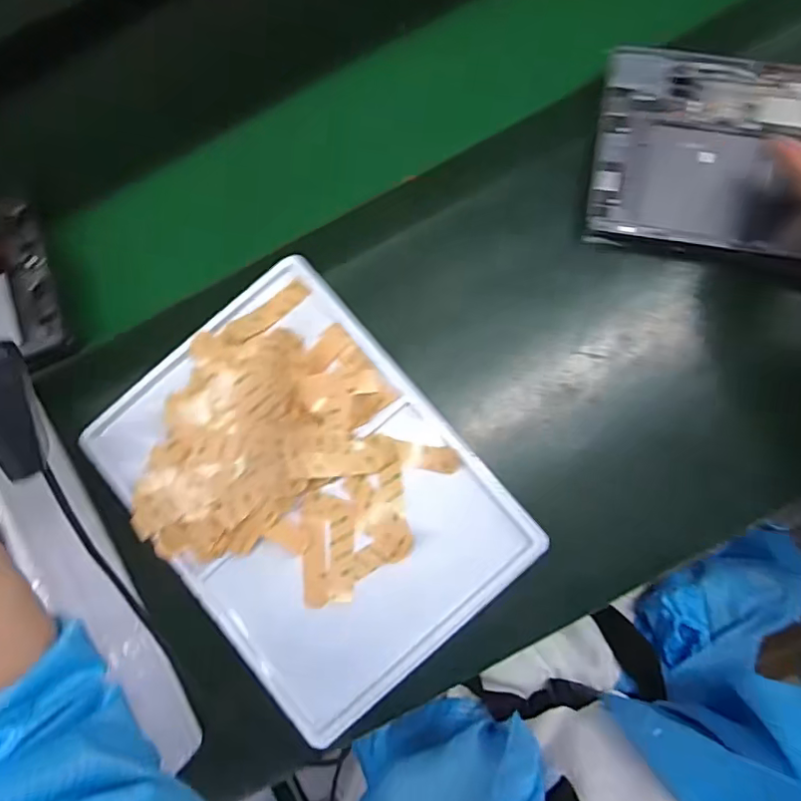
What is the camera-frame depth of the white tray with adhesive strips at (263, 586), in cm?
45.1
